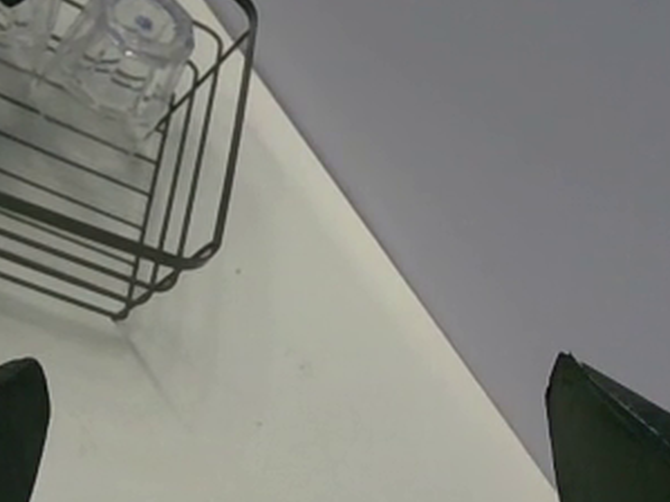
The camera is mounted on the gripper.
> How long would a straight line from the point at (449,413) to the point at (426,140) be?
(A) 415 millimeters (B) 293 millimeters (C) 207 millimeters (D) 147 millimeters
C
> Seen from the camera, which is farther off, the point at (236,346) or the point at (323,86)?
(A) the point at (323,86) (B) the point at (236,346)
A
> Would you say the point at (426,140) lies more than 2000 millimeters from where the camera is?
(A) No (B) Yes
A
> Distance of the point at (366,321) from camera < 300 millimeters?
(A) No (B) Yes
A
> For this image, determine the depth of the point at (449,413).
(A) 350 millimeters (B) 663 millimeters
B
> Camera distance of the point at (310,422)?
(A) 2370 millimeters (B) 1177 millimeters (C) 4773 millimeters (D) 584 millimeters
D
